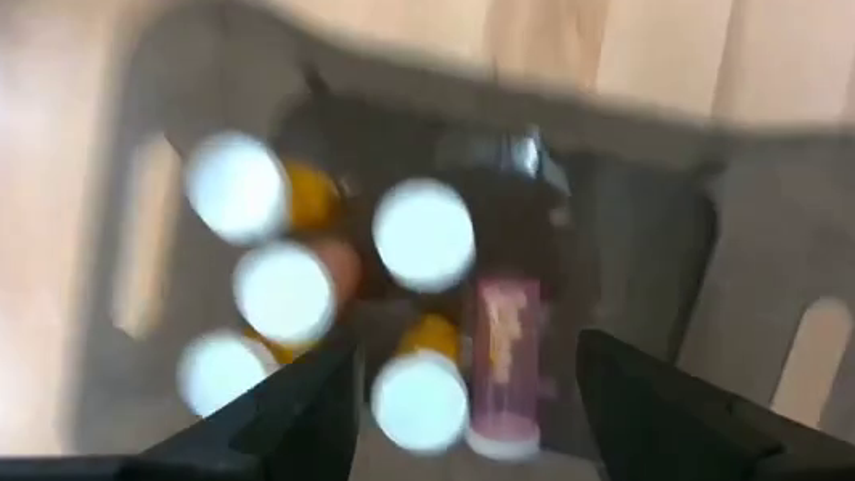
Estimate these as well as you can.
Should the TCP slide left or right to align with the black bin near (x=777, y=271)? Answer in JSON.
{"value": "right"}
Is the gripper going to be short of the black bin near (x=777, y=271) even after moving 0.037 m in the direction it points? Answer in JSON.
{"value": true}
